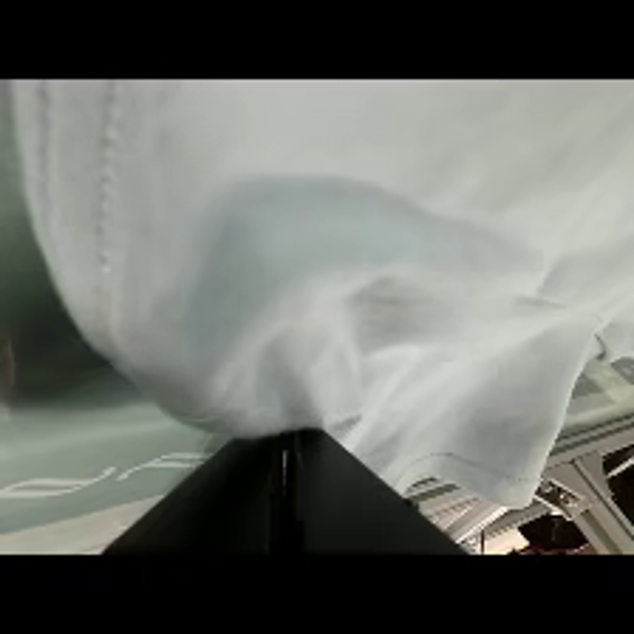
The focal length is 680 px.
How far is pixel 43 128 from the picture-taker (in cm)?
7.9
